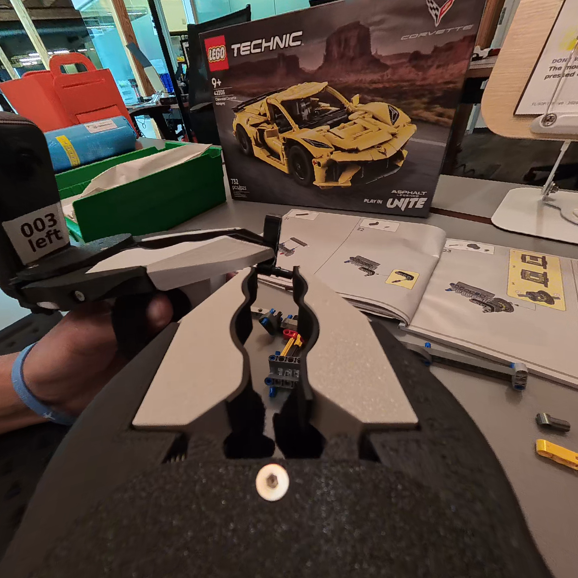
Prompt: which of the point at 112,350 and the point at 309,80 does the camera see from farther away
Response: The point at 309,80

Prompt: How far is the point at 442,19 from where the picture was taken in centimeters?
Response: Roughly 32cm

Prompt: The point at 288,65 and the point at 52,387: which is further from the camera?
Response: The point at 288,65

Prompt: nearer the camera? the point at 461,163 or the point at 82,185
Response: The point at 82,185

